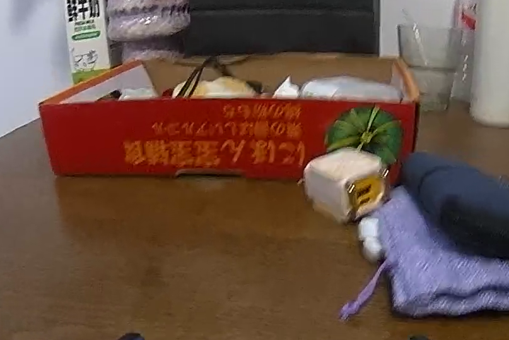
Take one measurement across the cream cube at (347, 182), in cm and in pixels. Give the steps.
True size ~ 5.7 cm
Edge pixels: (310, 201), (384, 165)
Apparent size = sqrt((384 - 310)**2 + (201 - 165)**2) = 82 px
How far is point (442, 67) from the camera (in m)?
0.545
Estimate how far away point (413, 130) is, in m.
0.333
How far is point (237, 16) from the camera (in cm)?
57.8
